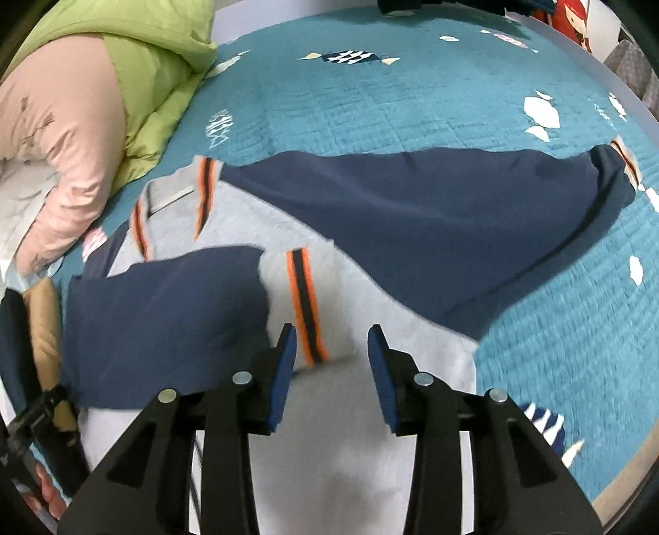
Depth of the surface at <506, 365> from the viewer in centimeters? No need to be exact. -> 13 cm.
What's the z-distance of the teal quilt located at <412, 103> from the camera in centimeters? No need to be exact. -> 23 cm.
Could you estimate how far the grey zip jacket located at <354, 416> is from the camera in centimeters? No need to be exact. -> 14 cm.
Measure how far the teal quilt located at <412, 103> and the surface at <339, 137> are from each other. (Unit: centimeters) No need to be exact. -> 10 cm.
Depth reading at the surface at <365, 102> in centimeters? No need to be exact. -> 24 cm.
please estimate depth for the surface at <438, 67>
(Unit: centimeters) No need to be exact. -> 26 cm.
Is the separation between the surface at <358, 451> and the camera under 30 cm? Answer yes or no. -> Yes.
